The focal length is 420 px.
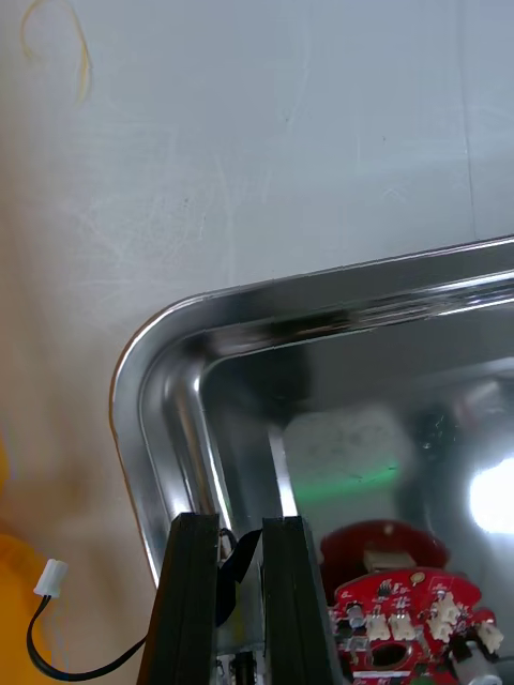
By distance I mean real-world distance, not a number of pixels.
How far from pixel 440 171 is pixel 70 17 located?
0.14 metres

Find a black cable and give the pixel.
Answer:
(237, 556)

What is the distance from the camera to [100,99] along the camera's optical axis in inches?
5.85

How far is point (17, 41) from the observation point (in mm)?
144

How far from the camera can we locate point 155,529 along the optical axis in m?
0.15

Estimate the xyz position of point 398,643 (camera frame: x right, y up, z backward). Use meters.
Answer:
(0.066, -0.136, -0.181)

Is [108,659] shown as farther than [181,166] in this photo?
Yes

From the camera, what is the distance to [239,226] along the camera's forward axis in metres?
0.16

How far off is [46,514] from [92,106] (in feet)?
0.54

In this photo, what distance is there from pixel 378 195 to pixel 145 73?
9.6 centimetres

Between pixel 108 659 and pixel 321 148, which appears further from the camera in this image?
pixel 108 659

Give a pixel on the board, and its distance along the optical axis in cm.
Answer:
[397,612], 17.5 cm

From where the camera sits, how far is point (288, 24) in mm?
147

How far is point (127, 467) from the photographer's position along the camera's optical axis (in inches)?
5.56

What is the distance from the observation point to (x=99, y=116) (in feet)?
0.49

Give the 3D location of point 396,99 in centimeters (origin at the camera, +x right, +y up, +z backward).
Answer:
(5.5, 8.6, -15.3)

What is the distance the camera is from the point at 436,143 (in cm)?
15.7

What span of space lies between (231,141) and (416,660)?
9.22 inches
